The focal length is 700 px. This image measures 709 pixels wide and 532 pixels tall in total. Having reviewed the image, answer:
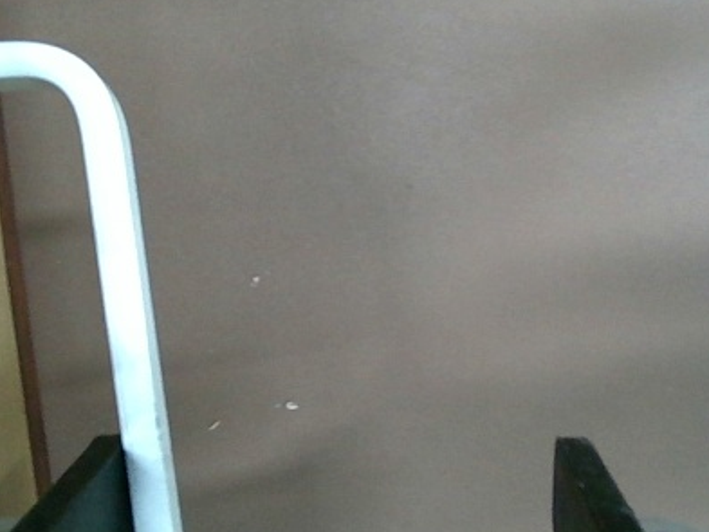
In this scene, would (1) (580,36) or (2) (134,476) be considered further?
(1) (580,36)

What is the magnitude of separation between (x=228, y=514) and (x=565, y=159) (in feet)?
0.692

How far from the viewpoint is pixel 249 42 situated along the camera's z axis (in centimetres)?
29.3

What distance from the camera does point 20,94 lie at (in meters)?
0.286

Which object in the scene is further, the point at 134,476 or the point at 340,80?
the point at 340,80

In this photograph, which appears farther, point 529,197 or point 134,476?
point 529,197

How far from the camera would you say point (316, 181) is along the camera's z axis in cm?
29.8

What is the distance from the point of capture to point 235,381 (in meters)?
0.299

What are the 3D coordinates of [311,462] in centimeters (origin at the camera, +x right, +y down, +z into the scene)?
(-1.8, 8.2, 30.3)

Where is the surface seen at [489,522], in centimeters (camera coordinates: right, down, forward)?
(5.9, 11.2, 31.1)

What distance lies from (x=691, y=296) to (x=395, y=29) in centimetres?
18.2

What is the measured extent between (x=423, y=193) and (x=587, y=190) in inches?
2.98

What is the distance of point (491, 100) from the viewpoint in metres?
0.304

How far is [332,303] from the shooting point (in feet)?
0.988

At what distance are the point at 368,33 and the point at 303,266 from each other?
4.12 inches

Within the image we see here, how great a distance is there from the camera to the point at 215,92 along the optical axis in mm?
293

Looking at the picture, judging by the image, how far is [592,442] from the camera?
31.5 cm

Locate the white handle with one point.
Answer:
(136, 368)
